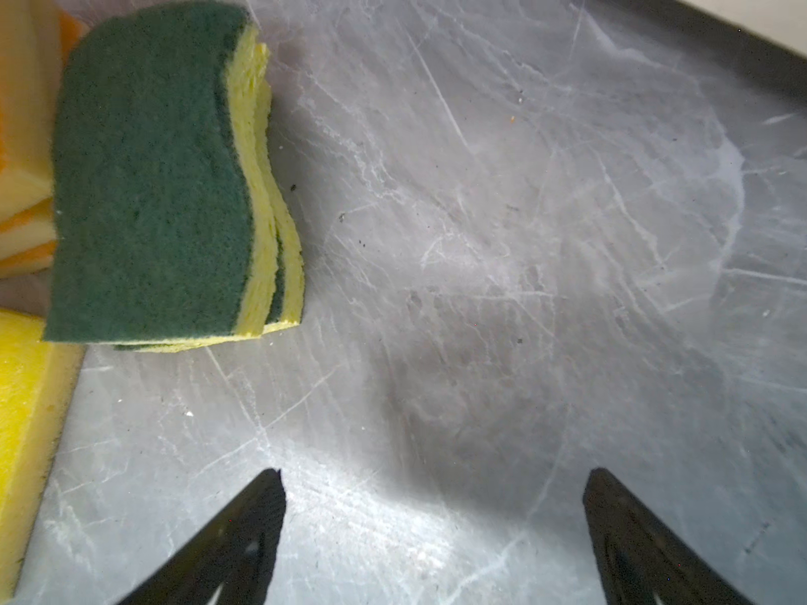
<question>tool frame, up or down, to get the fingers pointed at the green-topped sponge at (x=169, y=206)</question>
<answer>Up.</answer>
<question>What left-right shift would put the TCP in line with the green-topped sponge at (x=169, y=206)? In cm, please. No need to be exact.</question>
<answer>8 cm left.</answer>
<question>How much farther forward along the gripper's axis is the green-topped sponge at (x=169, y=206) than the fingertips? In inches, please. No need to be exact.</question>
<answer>2 in.</answer>
